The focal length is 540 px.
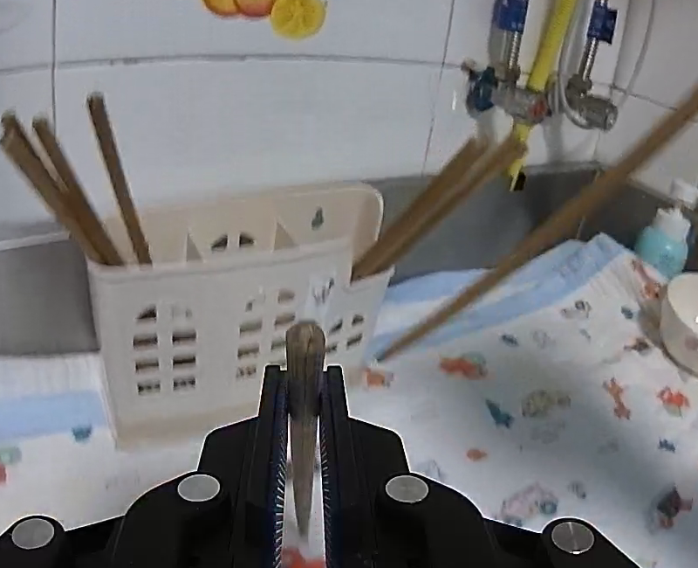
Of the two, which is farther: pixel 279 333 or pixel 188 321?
pixel 279 333

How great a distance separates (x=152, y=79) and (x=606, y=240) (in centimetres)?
49.6

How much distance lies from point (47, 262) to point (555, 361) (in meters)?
0.430

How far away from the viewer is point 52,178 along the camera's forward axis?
197 mm

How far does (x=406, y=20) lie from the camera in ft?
1.348

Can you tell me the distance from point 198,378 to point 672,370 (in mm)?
456

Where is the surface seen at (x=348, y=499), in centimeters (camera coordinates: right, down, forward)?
(0.0, 3.5, 8.3)

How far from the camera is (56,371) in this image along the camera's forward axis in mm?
341

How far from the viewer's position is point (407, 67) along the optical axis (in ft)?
1.437

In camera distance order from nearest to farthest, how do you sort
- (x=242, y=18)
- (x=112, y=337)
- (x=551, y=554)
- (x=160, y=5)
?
(x=551, y=554)
(x=112, y=337)
(x=160, y=5)
(x=242, y=18)

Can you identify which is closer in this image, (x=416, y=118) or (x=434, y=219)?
(x=434, y=219)

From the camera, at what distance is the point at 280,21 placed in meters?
0.354

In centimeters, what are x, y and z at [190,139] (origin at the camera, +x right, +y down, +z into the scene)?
(-11.3, -10.3, 36.5)

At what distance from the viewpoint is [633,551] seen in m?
0.299

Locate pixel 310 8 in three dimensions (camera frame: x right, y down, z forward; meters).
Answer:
(-0.026, -0.202, 0.360)

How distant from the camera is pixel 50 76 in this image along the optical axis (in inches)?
11.19

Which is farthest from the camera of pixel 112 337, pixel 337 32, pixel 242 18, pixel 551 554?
pixel 337 32

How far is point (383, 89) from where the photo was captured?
0.436 metres

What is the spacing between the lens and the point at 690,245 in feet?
1.834

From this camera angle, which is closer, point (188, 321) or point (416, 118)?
point (188, 321)

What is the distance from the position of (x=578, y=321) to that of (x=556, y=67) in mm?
270

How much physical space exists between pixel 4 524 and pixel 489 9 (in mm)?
563

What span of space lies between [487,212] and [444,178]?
32.4 centimetres
